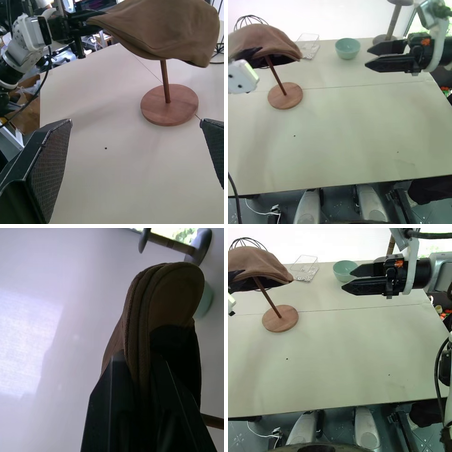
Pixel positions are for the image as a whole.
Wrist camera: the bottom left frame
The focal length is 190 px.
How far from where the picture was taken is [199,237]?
603 millimetres

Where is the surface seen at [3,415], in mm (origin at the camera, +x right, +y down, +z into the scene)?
(-366, 256, 623)

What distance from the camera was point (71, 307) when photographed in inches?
26.70

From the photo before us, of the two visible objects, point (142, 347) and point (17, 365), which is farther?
point (17, 365)

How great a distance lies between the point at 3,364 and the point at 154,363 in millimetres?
683

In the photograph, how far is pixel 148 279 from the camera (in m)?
0.081

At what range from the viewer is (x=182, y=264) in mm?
94

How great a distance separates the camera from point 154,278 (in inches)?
3.20

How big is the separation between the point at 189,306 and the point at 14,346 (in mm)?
644

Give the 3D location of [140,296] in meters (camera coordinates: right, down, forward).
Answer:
(0.012, -0.018, 0.077)

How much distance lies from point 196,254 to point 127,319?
25.67 inches

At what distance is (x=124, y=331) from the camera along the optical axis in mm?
77

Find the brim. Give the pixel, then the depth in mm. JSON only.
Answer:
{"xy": [142, 321], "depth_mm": 74}

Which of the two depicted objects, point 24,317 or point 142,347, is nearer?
point 142,347

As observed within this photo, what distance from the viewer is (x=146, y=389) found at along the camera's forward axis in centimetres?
6.8

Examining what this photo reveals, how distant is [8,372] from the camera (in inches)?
24.85

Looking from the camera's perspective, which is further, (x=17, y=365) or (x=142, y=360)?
(x=17, y=365)

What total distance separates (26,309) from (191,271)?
0.658 m
